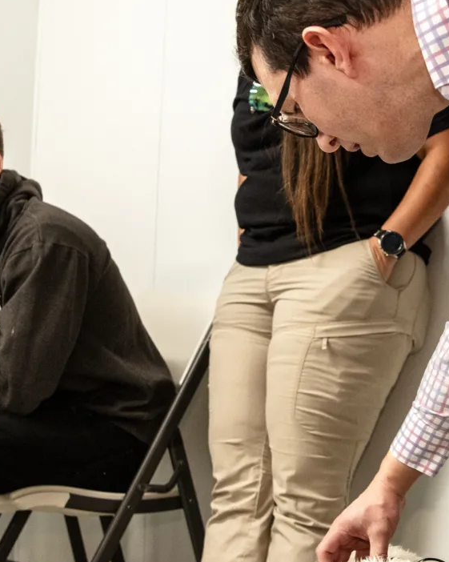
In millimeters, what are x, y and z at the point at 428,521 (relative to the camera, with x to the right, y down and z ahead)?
(428, 504, 2185)

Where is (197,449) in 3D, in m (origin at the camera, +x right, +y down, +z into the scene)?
(-0.07, 0.45, 2.82)

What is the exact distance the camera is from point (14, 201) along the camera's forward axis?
247cm

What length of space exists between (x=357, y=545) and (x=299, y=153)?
930 mm

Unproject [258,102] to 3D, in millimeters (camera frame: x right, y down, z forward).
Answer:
(70, -372, 2176)

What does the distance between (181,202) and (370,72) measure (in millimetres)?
1910

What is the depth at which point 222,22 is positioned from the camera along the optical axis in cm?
289

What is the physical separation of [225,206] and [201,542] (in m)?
0.89

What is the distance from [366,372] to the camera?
2061mm

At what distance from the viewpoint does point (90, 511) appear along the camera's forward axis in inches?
89.7

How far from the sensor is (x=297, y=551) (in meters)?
2.00

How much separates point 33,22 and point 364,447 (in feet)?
7.53

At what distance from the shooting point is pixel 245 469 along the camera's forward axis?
2.16 m

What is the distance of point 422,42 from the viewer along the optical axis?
3.45 feet

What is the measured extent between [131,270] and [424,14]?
2.21 m

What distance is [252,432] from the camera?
2.17 metres

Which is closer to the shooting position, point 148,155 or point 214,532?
point 214,532

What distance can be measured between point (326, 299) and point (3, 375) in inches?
27.4

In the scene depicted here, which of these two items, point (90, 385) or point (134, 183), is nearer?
point (90, 385)

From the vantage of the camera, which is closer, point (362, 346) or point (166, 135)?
point (362, 346)

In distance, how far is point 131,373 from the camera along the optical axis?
2.40 metres
